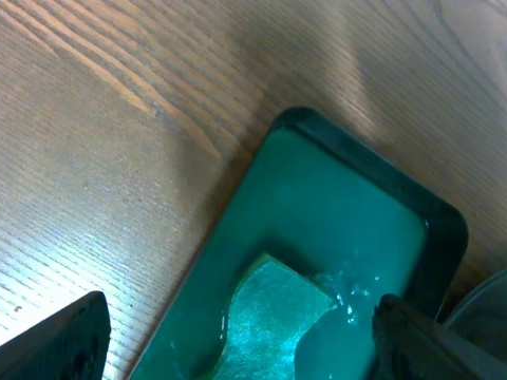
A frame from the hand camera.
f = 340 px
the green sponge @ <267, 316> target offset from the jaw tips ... right 1.8 centimetres, down 11.4 centimetres, forward 10.7 centimetres
